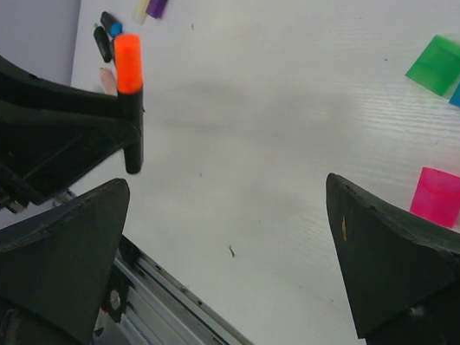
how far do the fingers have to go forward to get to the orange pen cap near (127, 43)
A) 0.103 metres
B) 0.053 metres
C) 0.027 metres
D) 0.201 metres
A
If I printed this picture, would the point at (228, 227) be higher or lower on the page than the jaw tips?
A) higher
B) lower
B
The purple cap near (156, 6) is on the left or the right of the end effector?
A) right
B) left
B
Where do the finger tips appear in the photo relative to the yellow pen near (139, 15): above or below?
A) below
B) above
A
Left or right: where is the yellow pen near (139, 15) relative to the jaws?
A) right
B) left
B
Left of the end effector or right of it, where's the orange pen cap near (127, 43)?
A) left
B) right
A
